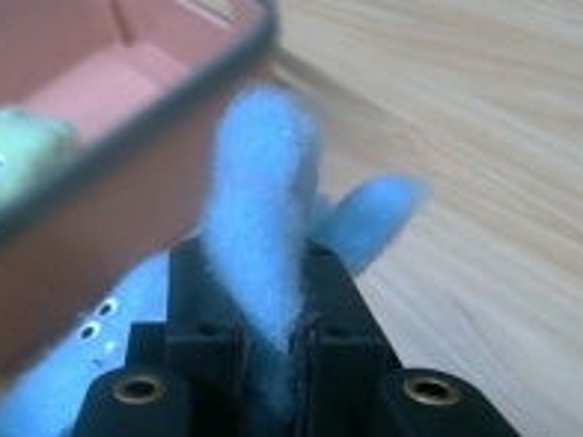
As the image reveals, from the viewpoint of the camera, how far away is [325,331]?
78mm

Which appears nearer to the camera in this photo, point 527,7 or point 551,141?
point 551,141

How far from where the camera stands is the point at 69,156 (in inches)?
12.13

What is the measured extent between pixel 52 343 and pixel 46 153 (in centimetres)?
9.2

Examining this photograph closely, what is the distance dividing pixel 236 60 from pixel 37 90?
203 millimetres

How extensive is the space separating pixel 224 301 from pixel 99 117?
0.33 m

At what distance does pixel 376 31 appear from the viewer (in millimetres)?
405

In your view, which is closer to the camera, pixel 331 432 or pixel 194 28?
pixel 331 432

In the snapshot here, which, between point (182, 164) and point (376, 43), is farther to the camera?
point (376, 43)

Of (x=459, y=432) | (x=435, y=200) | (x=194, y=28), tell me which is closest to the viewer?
(x=459, y=432)

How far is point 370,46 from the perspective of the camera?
39.8 cm

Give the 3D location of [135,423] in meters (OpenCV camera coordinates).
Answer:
(-0.016, 0.021, 0.063)

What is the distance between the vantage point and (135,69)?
41.3cm

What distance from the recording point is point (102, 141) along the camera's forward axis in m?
0.25

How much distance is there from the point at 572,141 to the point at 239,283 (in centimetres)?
28.2

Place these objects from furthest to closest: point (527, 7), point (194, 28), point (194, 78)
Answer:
point (527, 7), point (194, 28), point (194, 78)

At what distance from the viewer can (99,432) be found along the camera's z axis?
0.200 ft

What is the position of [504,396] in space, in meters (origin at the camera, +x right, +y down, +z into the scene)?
(0.079, 0.068, 0.255)

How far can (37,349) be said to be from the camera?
0.29 meters

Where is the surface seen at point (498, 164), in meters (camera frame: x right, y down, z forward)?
(0.095, -0.025, 0.328)

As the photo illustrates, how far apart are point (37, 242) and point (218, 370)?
19.9cm

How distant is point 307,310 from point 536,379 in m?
0.20

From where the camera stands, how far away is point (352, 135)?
1.161 feet
